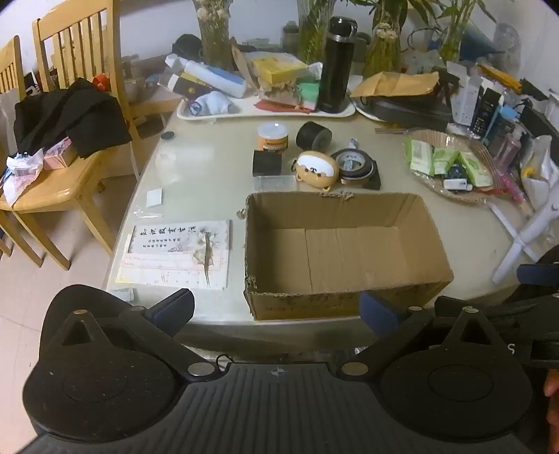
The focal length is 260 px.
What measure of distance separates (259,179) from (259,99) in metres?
0.292

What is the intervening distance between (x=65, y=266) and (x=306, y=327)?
96.3cm

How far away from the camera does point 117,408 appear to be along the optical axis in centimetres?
4.0

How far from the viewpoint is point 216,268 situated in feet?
1.076

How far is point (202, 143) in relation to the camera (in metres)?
0.485

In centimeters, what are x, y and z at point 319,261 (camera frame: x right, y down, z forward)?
(5.5, 3.6, 33.3)

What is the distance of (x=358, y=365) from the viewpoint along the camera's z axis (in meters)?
0.062

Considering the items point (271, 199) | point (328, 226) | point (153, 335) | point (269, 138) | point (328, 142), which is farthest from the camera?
point (328, 142)

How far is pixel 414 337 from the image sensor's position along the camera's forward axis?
0.073m

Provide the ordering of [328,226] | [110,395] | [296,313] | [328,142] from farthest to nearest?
1. [328,142]
2. [328,226]
3. [296,313]
4. [110,395]

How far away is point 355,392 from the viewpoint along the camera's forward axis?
51 mm

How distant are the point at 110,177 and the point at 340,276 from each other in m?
1.196

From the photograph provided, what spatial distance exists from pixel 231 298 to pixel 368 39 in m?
1.038

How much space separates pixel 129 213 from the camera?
1.238ft

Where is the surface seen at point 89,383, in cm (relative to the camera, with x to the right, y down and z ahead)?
(-4.7, 3.8, 4.4)

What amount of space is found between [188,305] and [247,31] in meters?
1.170

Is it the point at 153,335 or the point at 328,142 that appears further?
the point at 328,142

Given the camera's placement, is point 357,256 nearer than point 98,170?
Yes

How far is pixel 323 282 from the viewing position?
31.6 cm

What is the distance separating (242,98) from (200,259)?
0.447 metres

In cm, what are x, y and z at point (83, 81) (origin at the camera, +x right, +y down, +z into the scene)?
(-57.6, -44.8, 50.7)

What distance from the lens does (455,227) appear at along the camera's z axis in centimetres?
37.8

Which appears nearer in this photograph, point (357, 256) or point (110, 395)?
point (110, 395)
